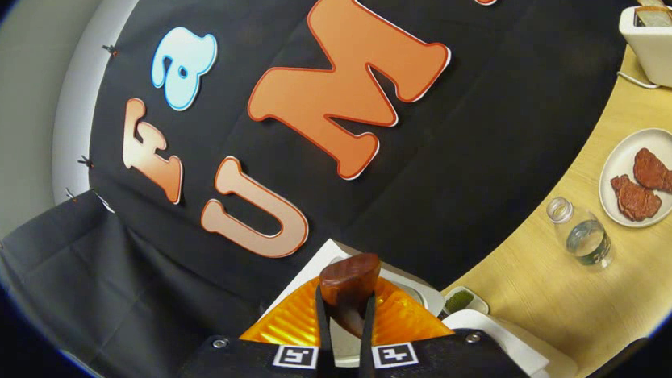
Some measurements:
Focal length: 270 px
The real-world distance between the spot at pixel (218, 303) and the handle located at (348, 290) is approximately 92.1 cm.
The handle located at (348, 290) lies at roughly 10.2 cm from the camera.
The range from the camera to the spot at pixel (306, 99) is 50.4 cm.
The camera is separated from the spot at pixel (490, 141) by 47.6 cm.
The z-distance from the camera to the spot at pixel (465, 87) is 43.8 cm.
